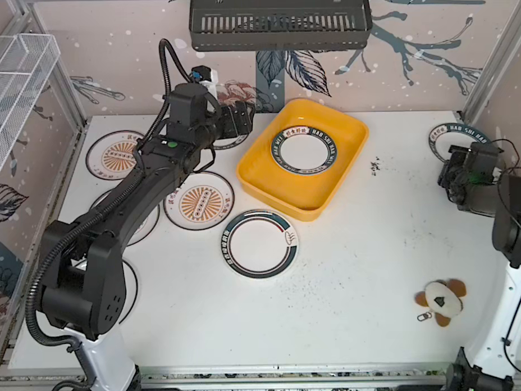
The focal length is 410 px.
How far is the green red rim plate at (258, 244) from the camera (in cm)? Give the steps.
Opposite edges: (218, 244), (299, 244)
Physical size ≈ 18.8 cm
Size in pixels = 299 - 218 = 81 px
Distance from the camera = focal length * physical size / size in pixels = 410 * 18.8 / 81 = 95.2 cm
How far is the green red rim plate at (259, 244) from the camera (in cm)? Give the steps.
Opposite edges: (259, 209), (259, 279)
Physical size ≈ 16.7 cm
Size in pixels = 279 - 209 = 70 px
Distance from the camera = focal length * physical size / size in pixels = 410 * 16.7 / 70 = 97.8 cm
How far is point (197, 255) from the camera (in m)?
0.950
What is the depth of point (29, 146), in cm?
101.7
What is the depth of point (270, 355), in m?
0.811
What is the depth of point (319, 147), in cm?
113.0
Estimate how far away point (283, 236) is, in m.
0.966
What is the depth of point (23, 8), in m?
0.956
